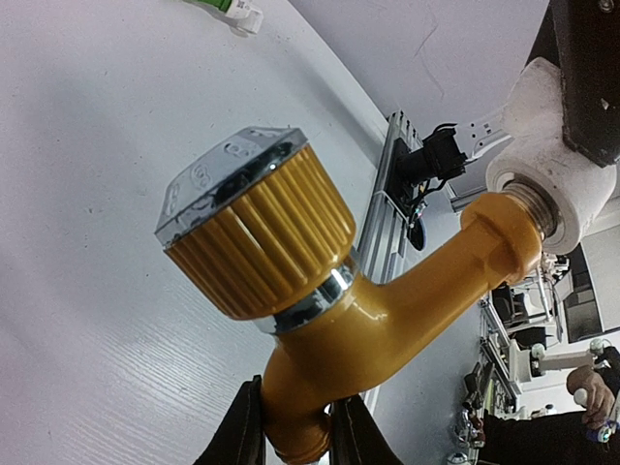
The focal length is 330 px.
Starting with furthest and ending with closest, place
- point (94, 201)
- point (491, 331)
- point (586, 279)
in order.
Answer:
point (586, 279), point (491, 331), point (94, 201)

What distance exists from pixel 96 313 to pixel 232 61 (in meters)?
0.348

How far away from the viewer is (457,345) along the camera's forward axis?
617 mm

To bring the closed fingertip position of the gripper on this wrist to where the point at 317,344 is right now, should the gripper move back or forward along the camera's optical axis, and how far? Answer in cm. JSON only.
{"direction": "back", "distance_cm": 2.4}

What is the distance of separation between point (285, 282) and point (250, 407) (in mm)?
38

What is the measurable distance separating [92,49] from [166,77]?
0.088m

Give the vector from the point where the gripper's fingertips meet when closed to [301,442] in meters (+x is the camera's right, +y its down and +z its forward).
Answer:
(0.000, 0.004, -0.020)

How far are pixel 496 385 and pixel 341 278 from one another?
96.5 cm

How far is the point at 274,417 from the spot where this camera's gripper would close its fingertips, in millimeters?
21

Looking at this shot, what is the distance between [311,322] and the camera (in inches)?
2.63

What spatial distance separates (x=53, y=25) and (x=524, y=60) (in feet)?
2.642

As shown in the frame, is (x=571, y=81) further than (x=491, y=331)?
No

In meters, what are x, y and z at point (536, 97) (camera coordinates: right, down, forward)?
(0.079, -0.044, 0.086)

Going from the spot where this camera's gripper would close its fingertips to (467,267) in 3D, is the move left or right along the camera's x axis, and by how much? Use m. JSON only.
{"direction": "right", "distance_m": 0.043}

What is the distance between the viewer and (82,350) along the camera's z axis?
0.617 feet

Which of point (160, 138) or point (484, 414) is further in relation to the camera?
point (484, 414)

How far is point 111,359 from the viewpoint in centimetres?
20.1

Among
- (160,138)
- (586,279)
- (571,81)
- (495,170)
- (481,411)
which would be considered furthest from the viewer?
(586,279)

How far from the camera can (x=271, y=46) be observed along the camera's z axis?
47.8 cm

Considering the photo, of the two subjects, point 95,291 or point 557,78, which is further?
point 95,291

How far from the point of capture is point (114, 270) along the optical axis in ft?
0.738

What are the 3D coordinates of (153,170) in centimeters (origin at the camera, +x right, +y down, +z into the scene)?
(-13.4, -5.1, 27.5)

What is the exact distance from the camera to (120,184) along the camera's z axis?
0.248 meters

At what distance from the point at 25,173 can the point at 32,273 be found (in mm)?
77

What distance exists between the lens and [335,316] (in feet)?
0.221

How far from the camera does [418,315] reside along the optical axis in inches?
2.95

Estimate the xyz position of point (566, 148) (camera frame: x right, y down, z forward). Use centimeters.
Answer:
(7.3, -2.2, 6.9)
